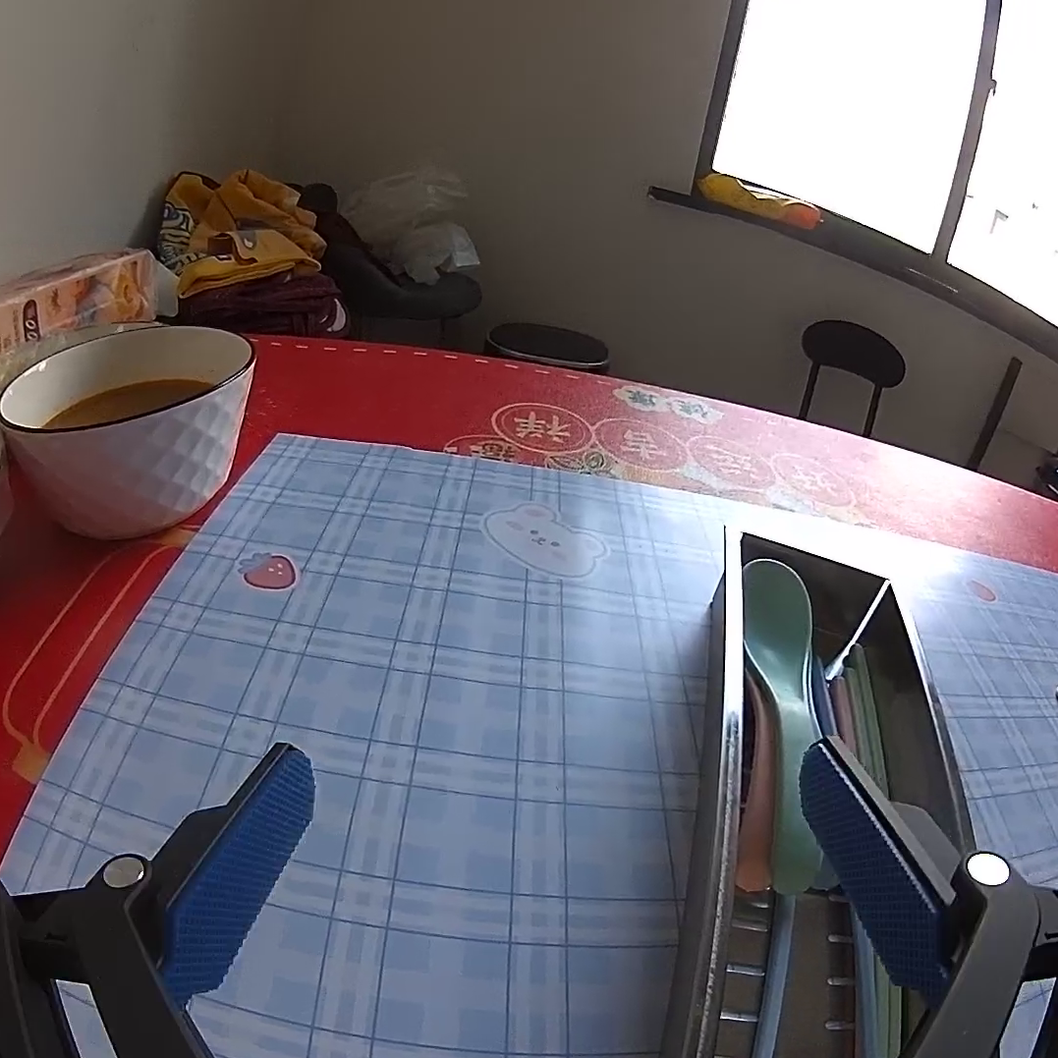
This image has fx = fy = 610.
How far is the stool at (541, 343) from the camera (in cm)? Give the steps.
Actual span ≈ 22.7 cm
Edge pixels: (488, 335), (609, 355)
Apparent span = √((609 - 488)² + (355 - 335)²) = 123 px
Distance from the camera = focal length × actual span / apparent span = 610 × 22.7 / 123 = 112.6 cm
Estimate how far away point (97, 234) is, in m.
0.513
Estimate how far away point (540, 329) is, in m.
1.142
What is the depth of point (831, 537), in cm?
37.3
